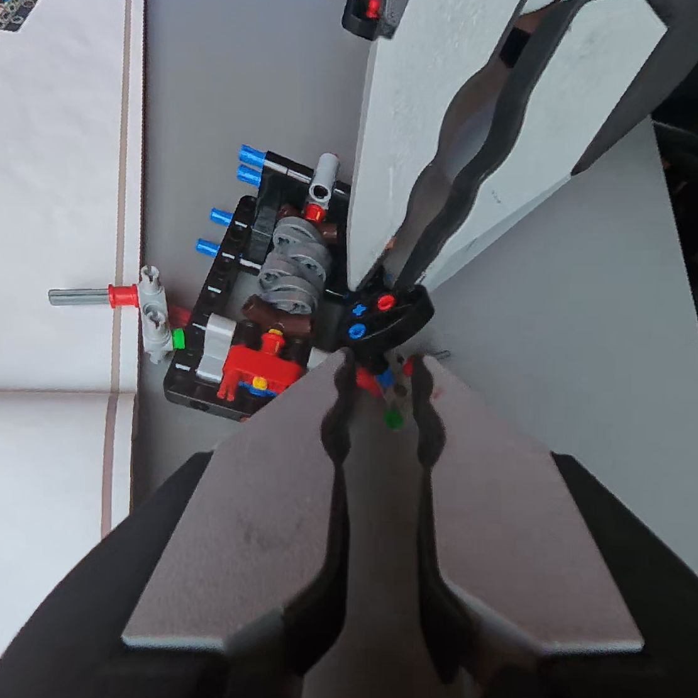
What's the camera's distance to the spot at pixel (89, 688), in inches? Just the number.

2.3

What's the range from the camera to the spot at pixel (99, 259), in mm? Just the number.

180

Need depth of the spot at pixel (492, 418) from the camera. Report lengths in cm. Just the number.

10.2

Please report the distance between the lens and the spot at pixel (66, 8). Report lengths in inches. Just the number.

9.0

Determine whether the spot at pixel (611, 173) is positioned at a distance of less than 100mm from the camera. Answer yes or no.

no

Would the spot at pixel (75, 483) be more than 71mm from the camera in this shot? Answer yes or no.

yes

